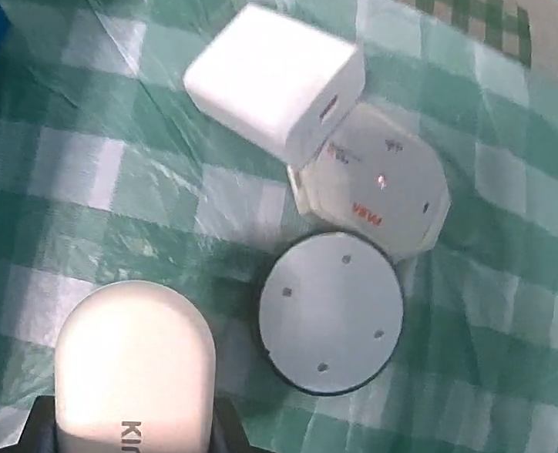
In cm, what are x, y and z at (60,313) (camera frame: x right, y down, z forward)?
(-8.7, 3.5, 17.3)

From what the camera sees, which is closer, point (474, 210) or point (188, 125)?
point (188, 125)

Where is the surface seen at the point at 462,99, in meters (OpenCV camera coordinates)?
(0.097, -0.065, 0.227)

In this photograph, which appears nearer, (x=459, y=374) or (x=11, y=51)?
(x=11, y=51)

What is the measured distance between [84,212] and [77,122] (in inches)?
1.54

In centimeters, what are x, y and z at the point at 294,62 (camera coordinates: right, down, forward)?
(0.8, -5.8, 16.4)

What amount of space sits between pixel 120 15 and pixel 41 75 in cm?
4.5

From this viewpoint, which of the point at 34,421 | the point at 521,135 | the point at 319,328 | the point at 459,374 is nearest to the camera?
the point at 34,421

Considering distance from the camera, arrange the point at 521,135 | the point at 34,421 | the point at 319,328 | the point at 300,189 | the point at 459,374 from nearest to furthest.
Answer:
1. the point at 34,421
2. the point at 319,328
3. the point at 300,189
4. the point at 459,374
5. the point at 521,135

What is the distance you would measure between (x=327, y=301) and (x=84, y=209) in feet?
0.334

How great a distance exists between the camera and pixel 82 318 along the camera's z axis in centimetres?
9.5

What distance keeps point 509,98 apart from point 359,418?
0.599 feet

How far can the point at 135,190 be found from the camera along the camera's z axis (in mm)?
186

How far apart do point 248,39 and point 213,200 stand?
6.7 centimetres

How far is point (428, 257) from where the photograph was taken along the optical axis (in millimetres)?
213

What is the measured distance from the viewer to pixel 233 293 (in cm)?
19.1

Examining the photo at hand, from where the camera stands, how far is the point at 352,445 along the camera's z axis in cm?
19.7

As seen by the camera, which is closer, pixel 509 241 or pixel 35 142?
pixel 35 142

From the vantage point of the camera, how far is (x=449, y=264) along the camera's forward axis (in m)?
0.216

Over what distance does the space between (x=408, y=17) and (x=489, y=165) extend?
0.082 meters

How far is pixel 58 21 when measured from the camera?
0.185 m

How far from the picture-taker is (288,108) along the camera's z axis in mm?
157

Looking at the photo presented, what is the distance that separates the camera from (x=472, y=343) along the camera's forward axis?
21.5 centimetres
